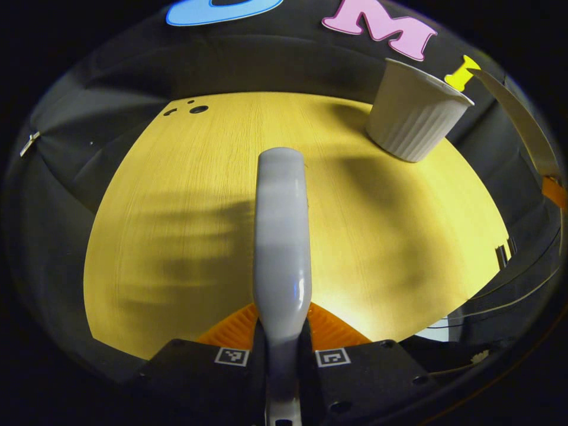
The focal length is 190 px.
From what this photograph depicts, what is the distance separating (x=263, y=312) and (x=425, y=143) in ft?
1.473

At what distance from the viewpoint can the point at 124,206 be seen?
0.239 metres

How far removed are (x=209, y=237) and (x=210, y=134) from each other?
261 mm

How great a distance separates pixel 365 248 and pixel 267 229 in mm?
185

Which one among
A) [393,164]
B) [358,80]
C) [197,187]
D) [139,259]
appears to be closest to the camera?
[139,259]

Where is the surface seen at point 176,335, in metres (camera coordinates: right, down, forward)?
(-0.131, 0.167, 0.155)

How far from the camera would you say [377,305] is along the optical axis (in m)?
0.200

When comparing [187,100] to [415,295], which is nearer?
[415,295]

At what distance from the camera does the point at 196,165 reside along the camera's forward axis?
0.296m

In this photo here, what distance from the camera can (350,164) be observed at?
0.331m

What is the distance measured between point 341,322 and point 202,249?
187 millimetres

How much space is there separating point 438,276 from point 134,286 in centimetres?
46.8

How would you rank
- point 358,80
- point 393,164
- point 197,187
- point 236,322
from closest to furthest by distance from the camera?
point 236,322
point 197,187
point 393,164
point 358,80

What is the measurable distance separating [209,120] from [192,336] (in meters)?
0.475

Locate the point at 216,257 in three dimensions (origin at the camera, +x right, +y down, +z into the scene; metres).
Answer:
(-0.084, 0.062, 0.217)

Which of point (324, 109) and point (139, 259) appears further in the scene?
point (324, 109)

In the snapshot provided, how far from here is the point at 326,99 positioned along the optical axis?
0.500m

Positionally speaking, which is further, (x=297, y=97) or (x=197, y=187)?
(x=297, y=97)

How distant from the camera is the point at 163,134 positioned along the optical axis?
0.345 metres

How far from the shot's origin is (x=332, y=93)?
0.502 metres

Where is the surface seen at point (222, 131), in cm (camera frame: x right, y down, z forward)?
(-13.2, -20.0, 35.5)

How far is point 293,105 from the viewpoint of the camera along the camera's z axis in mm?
446

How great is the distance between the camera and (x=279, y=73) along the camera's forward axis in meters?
0.426
